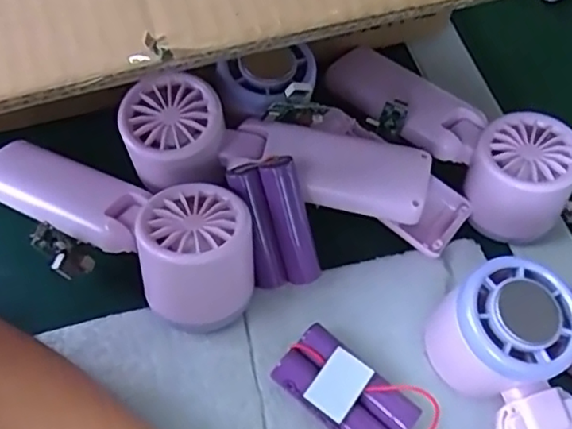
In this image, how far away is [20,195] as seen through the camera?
1.097 ft

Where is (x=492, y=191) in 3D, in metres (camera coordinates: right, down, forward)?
(0.112, -0.013, 0.342)

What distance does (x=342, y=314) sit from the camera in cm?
32.8

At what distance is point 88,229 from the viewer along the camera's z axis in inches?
12.47

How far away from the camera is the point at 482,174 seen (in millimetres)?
344

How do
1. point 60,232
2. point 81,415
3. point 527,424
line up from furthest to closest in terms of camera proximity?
point 60,232
point 527,424
point 81,415

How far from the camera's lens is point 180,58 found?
21.2cm

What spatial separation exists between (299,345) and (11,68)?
0.583ft

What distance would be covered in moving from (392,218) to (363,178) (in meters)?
0.026

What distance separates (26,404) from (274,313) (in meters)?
0.129

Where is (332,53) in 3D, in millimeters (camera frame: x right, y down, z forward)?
(30, -106, 411)

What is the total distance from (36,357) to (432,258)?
0.691 ft

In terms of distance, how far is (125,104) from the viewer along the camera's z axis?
32.6 centimetres

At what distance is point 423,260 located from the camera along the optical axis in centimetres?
34.8

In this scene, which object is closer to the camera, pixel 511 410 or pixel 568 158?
pixel 511 410

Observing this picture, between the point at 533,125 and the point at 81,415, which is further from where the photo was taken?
the point at 533,125

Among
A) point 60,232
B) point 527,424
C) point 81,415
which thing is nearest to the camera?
point 81,415

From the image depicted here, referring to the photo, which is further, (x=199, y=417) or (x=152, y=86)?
(x=152, y=86)

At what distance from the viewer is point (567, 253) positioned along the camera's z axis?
37.5 cm

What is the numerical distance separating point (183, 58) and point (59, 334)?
172mm

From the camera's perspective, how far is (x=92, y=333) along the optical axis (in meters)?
0.312

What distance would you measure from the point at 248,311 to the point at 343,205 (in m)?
0.075

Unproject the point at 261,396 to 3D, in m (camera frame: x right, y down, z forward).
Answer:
(-0.012, 0.089, 0.301)
